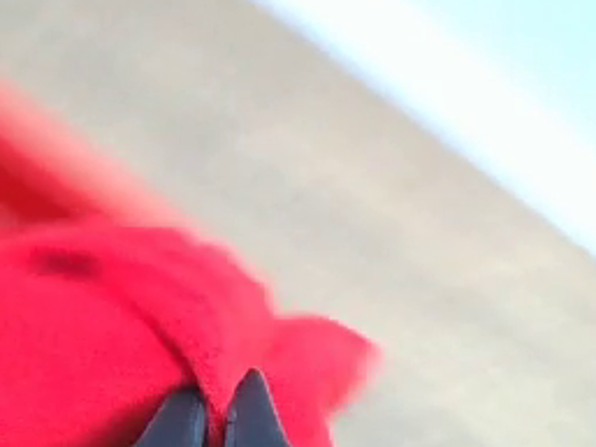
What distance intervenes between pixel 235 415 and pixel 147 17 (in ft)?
1.74

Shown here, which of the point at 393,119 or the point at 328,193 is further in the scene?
the point at 393,119

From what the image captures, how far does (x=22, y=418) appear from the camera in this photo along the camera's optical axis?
127 millimetres

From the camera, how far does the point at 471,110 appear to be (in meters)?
0.71

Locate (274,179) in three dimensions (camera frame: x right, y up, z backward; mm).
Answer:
(-16, 28, -603)

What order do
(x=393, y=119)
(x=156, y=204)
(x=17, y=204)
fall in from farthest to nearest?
(x=393, y=119) → (x=156, y=204) → (x=17, y=204)

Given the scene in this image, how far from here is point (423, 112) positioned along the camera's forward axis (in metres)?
0.70

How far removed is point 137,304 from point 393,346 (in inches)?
18.17

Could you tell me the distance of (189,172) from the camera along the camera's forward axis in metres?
0.57

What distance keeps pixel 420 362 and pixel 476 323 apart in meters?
0.06

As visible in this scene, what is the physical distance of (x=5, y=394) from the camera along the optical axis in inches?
5.07

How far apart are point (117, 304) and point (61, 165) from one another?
321 mm

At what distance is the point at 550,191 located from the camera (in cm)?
72.7

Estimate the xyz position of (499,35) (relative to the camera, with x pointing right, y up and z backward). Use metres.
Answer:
(0.142, 0.132, -0.657)

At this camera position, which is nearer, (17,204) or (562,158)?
(17,204)

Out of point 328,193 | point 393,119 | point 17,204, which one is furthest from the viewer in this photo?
point 393,119

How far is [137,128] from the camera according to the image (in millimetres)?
568

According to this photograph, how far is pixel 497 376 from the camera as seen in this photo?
0.62 metres

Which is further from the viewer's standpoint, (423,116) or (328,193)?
(423,116)

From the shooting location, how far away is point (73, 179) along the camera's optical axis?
0.44 meters

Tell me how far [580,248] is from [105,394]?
63.9 cm

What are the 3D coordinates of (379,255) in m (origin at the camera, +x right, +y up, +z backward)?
(0.054, -0.022, -0.616)

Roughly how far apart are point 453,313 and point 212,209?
0.18 m
